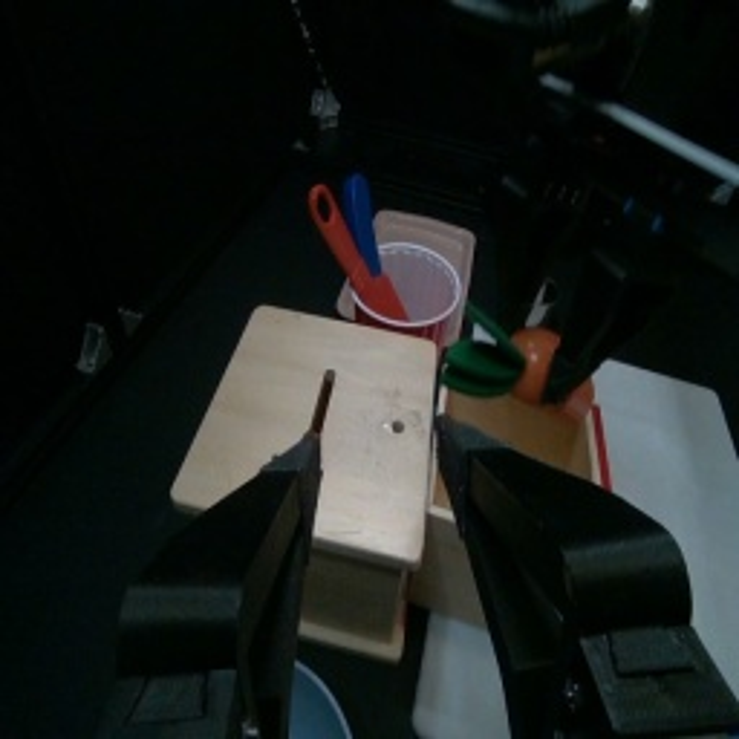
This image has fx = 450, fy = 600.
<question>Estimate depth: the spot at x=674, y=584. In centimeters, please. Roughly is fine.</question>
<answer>Somewhere near 6 cm.</answer>
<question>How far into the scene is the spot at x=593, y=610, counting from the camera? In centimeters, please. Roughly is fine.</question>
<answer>Its depth is about 6 cm.</answer>
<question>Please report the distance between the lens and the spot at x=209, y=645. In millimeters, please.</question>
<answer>About 58 mm from the camera.</answer>
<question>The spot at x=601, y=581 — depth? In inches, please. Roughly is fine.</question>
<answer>Looks like 2 in.</answer>
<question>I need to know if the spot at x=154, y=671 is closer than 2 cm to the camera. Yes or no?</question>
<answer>No</answer>
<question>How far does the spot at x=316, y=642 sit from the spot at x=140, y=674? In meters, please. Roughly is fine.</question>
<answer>It's about 0.27 m.</answer>
